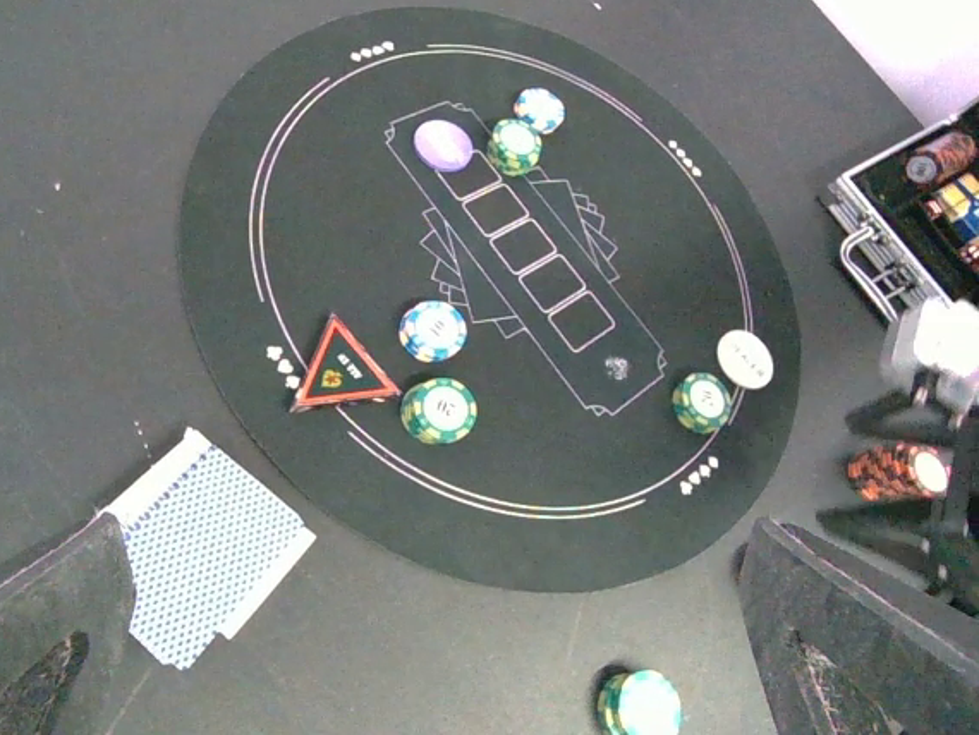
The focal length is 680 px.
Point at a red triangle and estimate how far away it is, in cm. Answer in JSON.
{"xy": [344, 373], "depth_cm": 41.4}
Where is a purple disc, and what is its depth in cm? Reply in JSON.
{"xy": [442, 143], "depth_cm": 51.9}
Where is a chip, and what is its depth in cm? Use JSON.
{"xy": [701, 399], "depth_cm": 47.6}
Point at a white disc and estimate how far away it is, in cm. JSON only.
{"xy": [744, 356], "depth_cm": 51.7}
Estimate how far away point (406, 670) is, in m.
0.365
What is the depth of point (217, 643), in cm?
34.6
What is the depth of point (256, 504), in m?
0.348
